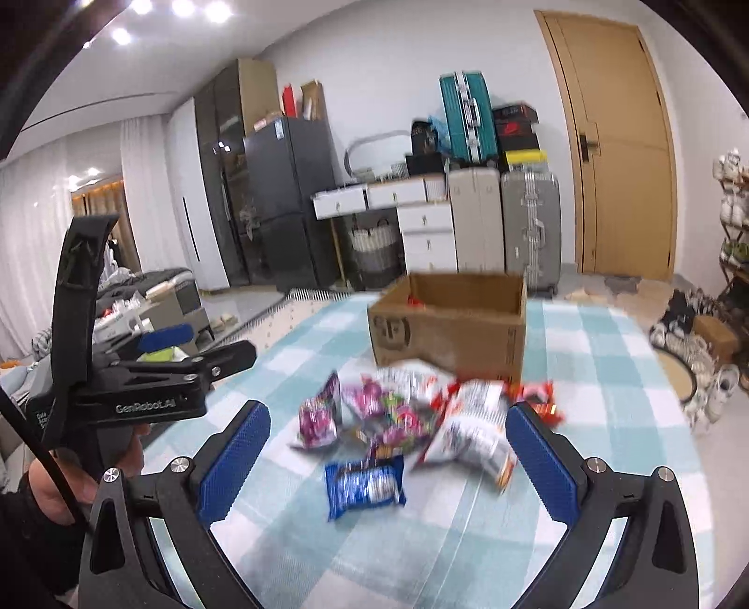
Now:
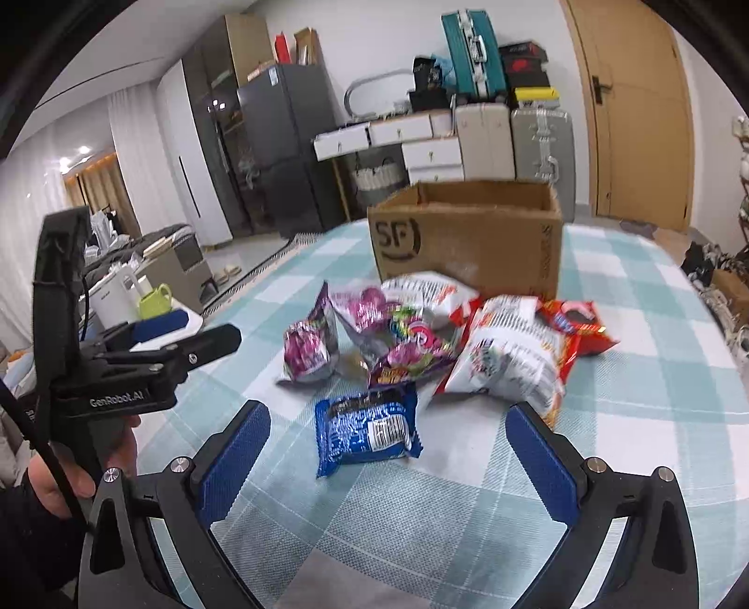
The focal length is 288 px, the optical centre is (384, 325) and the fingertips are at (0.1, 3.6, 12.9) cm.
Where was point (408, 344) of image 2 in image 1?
[398, 430]
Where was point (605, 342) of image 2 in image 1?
[556, 419]
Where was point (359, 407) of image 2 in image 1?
[361, 470]
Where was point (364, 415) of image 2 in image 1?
[365, 475]
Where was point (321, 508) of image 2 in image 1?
[331, 541]
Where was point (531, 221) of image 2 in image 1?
[499, 326]
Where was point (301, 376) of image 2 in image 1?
[313, 444]
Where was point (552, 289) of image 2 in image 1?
[516, 374]
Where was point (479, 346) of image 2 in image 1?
[449, 430]
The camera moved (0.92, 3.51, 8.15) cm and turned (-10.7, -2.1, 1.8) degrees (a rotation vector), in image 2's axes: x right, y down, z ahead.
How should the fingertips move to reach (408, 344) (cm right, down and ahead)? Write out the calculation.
In image 1: (398, 430)
Lens distortion: too large to triangulate
Depth by eye: about 21.8 cm
Right of the camera = (x - centre x) * depth / focal length = (408 - 384) * 21.8 / 288 = 1.8 cm
Down from the camera = (y - centre y) * depth / focal length = (344 - 325) * 21.8 / 288 = 1.4 cm
From the fingertips = (right, down, depth) - fingertips = (1.8, 1.4, 21.8) - (0.1, 3.6, 12.9) = (1.7, -2.2, 8.9) cm
Would the fingertips close on that exact spot? no
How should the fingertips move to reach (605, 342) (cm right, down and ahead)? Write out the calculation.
In image 1: (556, 419)
Lens distortion: too large to triangulate
Depth by eye: about 21.6 cm
Right of the camera: about 21.3 cm
Down from the camera: about 1.6 cm
From the fingertips = (right, down, depth) - fingertips = (21.3, 1.6, 21.6) - (0.1, 3.6, 12.9) = (21.2, -2.0, 8.7) cm
Would the fingertips close on that exact spot? no
